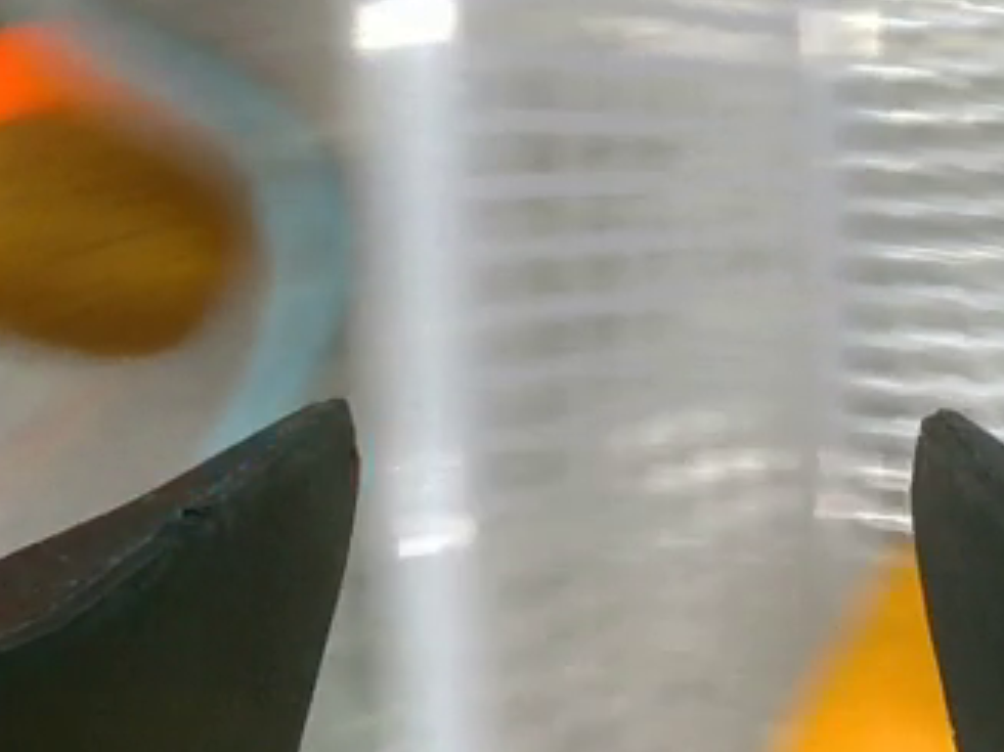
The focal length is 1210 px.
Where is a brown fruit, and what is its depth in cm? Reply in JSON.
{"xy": [75, 234], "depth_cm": 26.3}
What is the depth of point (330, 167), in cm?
32.9
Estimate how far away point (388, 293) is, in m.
0.324
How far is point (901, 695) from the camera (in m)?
0.208
